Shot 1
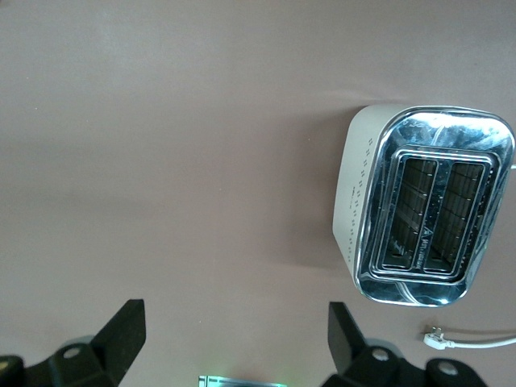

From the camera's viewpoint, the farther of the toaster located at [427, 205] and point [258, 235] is point [258, 235].
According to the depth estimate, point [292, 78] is 49.2 cm from the camera.
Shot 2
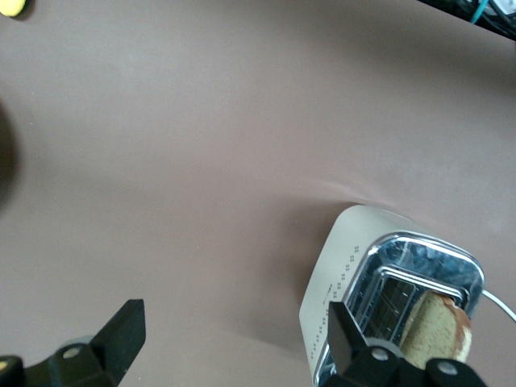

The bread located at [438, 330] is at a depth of 35.0 cm.
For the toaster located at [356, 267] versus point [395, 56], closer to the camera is the toaster located at [356, 267].
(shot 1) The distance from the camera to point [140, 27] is 47.9 cm.
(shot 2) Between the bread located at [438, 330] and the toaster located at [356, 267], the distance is 11.3 cm.
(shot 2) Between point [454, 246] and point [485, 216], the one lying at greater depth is point [485, 216].
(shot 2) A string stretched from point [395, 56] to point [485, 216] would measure 31.2 cm.
